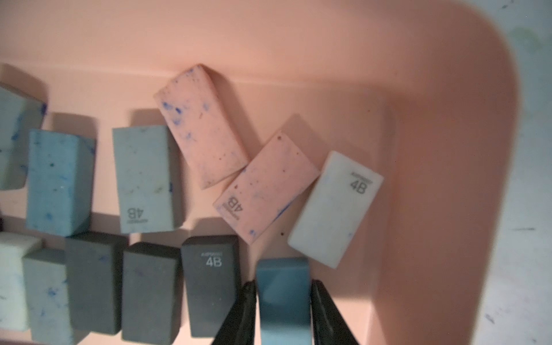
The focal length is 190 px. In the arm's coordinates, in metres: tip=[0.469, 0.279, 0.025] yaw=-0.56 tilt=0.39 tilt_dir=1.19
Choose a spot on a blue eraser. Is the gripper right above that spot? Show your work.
Blue eraser: at (283, 310)
Going straight down, the gripper lands at: (279, 288)
Error right in the image ≈ 0.003 m
Error up in the image ≈ -0.004 m
Image right, in the arm's axes = (cos(yaw), sin(yaw)) = (cos(-0.56), sin(-0.56)) = (0.847, -0.531)
Image up, in the arm's axes = (-sin(yaw), cos(yaw)) = (0.531, 0.847)
Move = error right × image right + error up × image up = 0.003 × (0.847, -0.531) + (-0.004) × (0.531, 0.847) = (0.000, -0.005) m
New position = tip + move = (0.469, 0.279) + (0.000, -0.005) = (0.469, 0.274) m
Distance to move = √(0.000² + (-0.005)²) = 0.005 m
Lined up (within 0.02 m)? 0.005 < 0.02, so yes
